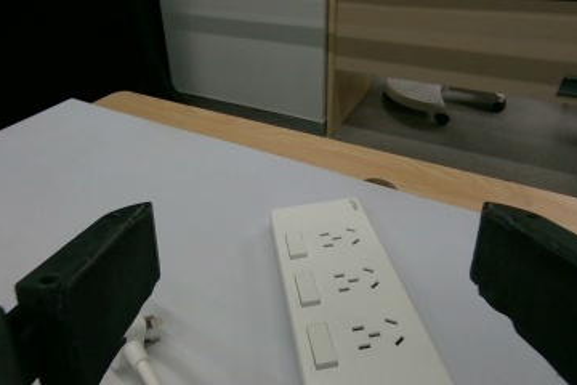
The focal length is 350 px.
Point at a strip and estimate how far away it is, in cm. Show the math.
Pixel: (348, 313)
Opposite edges: (288, 311), (403, 289)
Size in pixels = sqrt((403 - 288)**2 + (311 - 289)**2) = 117 px
True size ~ 8.4 cm
Distance = focal length * true size / size in pixels = 350 * 8.4 / 117 = 25.1 cm
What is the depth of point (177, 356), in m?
0.246
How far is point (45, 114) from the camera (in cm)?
56.9
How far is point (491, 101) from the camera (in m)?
1.797
